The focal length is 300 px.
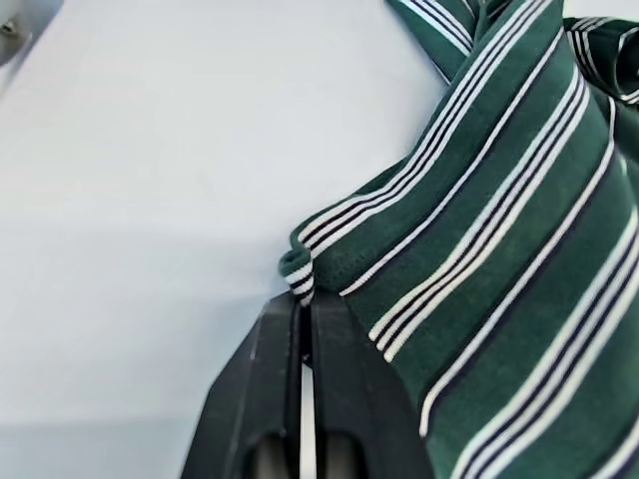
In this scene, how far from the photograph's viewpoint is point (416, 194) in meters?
0.11

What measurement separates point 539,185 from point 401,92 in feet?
0.22

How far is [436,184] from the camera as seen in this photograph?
112 millimetres

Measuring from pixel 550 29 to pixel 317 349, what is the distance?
0.17 m

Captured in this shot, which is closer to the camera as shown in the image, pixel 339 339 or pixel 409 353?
pixel 339 339

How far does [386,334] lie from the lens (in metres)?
0.10

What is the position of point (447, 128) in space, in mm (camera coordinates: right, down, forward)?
(51, -51, 117)

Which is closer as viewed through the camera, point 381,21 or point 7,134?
point 7,134

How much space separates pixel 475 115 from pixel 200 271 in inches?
4.66

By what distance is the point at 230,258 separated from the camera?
10.0cm

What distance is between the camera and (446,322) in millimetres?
102

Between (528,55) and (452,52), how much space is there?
30 mm

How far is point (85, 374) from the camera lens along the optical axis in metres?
0.09

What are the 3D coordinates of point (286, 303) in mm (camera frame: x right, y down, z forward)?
(-8, 11, 78)

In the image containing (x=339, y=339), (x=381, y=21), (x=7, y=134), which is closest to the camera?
(x=339, y=339)

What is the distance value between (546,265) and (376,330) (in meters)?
0.07

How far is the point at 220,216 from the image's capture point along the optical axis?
0.10 metres

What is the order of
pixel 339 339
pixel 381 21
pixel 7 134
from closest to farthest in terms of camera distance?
pixel 339 339, pixel 7 134, pixel 381 21

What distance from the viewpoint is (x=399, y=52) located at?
5.37 inches

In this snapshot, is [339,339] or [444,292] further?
[444,292]

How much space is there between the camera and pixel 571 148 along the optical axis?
0.393ft

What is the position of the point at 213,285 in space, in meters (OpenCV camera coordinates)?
(-0.033, 0.008, 0.097)
